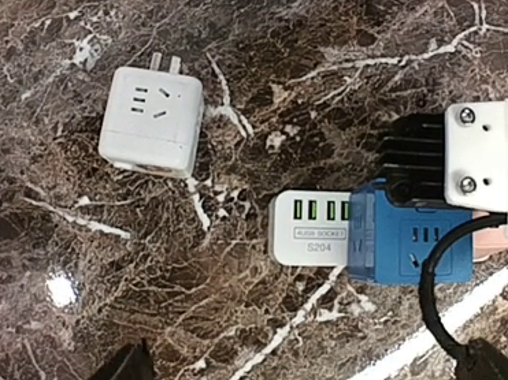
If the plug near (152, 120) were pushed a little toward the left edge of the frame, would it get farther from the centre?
Yes.
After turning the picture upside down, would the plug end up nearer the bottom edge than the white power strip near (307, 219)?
Yes.
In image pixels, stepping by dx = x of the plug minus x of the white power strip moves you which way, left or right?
Left.
